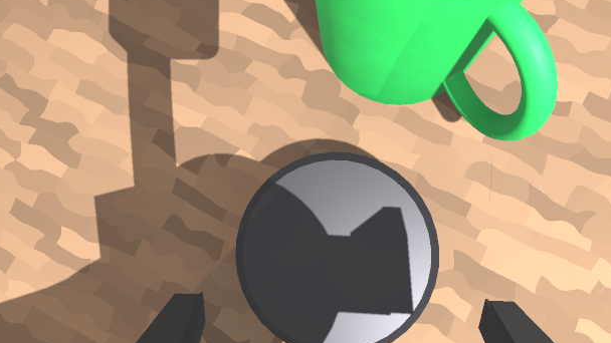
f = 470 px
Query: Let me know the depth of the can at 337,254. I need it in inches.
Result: In camera coordinates, the can at 337,254 has a depth of 7.6in.
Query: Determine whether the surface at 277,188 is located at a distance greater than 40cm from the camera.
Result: no
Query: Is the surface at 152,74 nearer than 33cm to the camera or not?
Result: yes
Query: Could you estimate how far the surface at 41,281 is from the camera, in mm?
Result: Along the camera's viewing axis, the surface at 41,281 is 239mm out.
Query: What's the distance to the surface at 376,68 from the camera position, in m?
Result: Relative to the camera, the surface at 376,68 sits at a depth of 0.185m.
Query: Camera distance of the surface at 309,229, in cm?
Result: The surface at 309,229 has a depth from the camera of 19.5cm.
